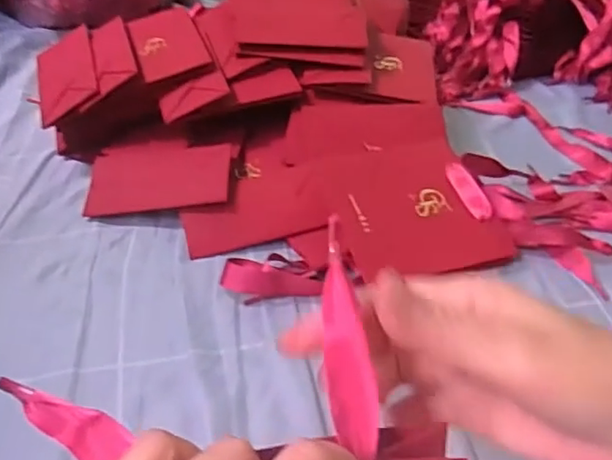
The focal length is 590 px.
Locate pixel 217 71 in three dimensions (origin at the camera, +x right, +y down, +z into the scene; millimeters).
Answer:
(-90, -162, 601)

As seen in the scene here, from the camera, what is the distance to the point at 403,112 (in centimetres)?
58.9

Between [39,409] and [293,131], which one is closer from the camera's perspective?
[39,409]

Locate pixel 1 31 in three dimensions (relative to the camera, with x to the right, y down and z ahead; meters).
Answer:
(-0.489, -0.319, 0.943)

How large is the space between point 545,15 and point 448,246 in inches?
19.65

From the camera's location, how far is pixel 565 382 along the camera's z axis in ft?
0.605

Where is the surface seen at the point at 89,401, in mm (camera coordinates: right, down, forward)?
(-143, 113, 388)

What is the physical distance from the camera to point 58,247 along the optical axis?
52.1 cm

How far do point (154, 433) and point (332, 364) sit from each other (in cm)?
6.5

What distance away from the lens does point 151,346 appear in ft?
1.411

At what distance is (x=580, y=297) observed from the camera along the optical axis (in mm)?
468

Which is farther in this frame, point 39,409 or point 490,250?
point 490,250

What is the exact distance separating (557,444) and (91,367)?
315 millimetres

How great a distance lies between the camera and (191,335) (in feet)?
1.434

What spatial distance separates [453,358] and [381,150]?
38.3 centimetres

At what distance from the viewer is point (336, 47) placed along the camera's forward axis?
24.34 inches

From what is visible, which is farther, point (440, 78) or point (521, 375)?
point (440, 78)

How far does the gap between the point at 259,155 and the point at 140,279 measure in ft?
0.590

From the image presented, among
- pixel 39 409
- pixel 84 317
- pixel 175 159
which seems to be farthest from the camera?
pixel 175 159

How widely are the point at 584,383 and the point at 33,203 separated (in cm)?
53.1

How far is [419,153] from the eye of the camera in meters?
0.550

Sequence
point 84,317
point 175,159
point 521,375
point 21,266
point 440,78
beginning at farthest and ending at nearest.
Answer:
1. point 440,78
2. point 175,159
3. point 21,266
4. point 84,317
5. point 521,375

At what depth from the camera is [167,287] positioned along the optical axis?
476 mm
